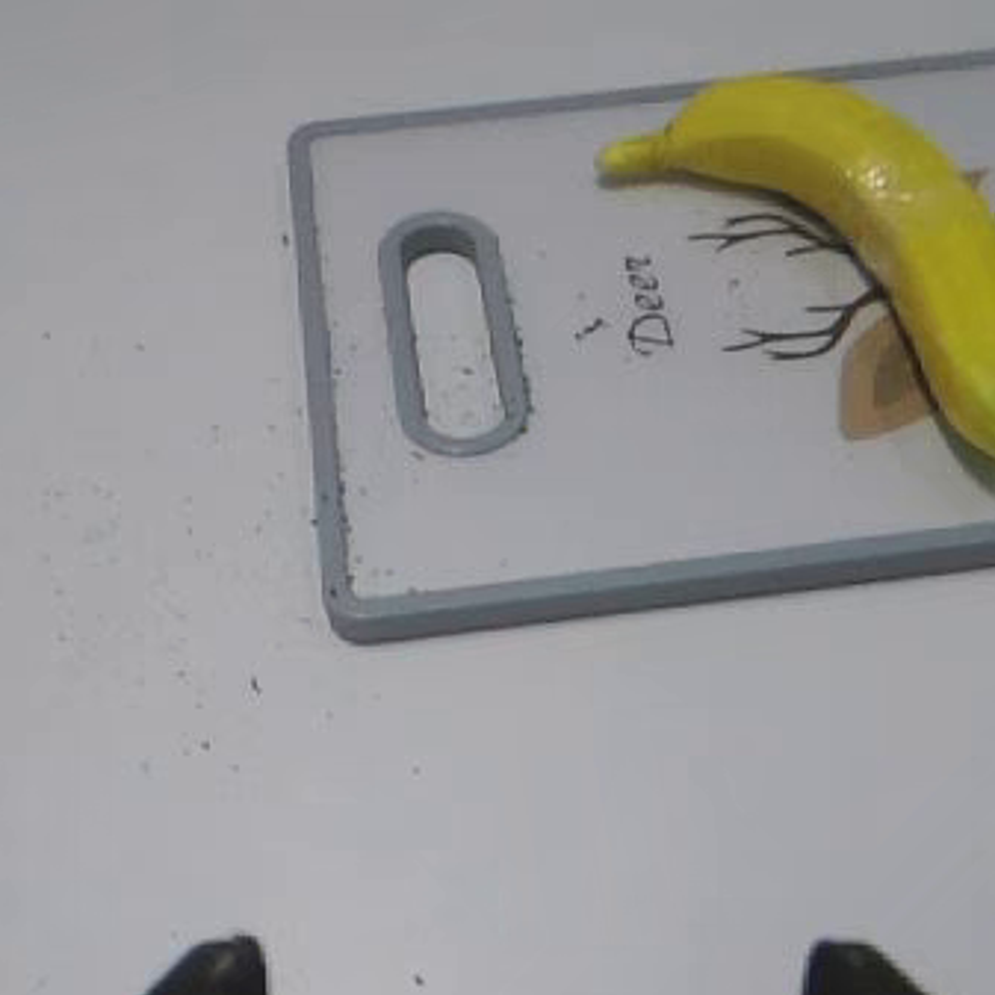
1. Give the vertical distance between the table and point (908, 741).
0.0 centimetres
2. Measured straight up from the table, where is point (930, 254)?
3.4 centimetres
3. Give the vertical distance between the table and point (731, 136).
2.7 centimetres
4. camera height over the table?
32.4 centimetres
